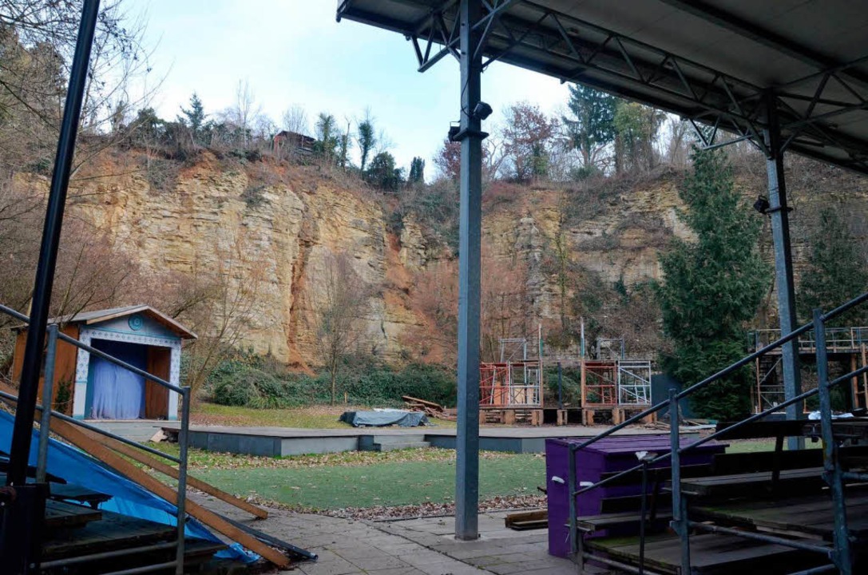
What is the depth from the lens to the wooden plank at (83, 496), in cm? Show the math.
Edge pixels: (48, 484), (111, 497)
Physical size across the line of sight ≈ 36.6 cm
Size in pixels = sqrt((111 - 48)^2 + (497 - 484)^2) = 64 px
Focal length ≈ 620 px
Depth = focal length * physical size / size in pixels = 620 * 36.6 / 64 = 354.6 cm
